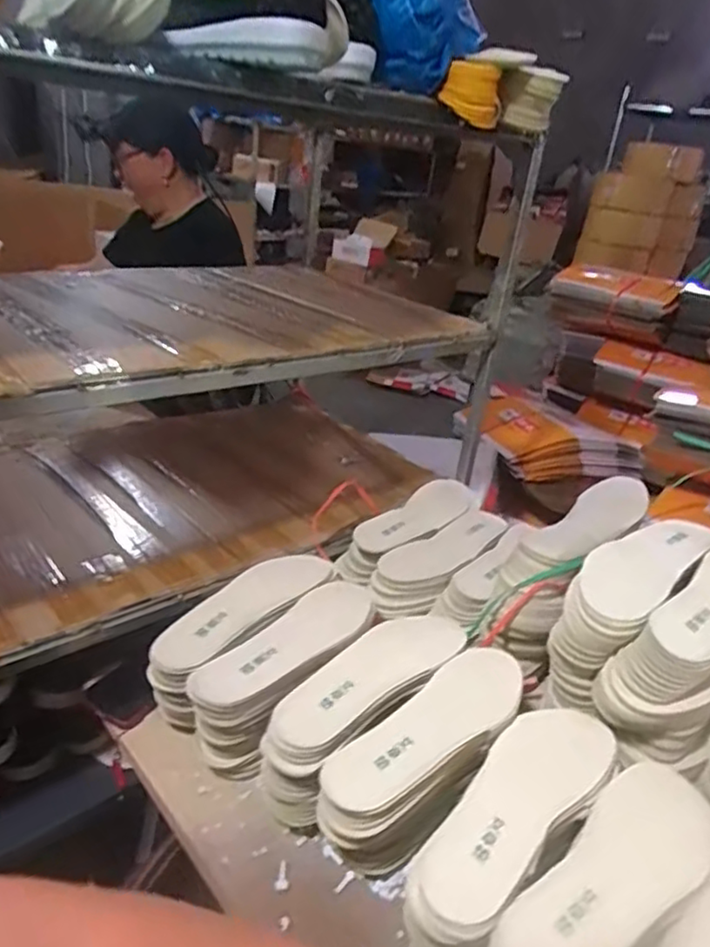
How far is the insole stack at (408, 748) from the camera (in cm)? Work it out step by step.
Opposite edges: (511, 656), (333, 848)
True span ≈ 25.0 cm
Span in pixels = √((511 − 333)² + (848 − 656)²) = 262 px
Focal length ≈ 650 px
Depth = focal length × true span / span in pixels = 650 × 25.0 / 262 = 62.0 cm
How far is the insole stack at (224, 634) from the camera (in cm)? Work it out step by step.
Opposite edges: (317, 556), (167, 721)
True span ≈ 26.3 cm
Span in pixels = √((317 − 167)² + (721 − 556)²) = 223 px
Depth = focal length × true span / span in pixels = 650 × 26.3 / 223 = 76.7 cm
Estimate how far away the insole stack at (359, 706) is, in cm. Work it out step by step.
Opposite edges: (450, 620), (280, 822)
True span ≈ 27.2 cm
Span in pixels = √((450 − 280)² + (822 − 620)²) = 264 px
Depth = focal length × true span / span in pixels = 650 × 27.2 / 264 = 67.0 cm
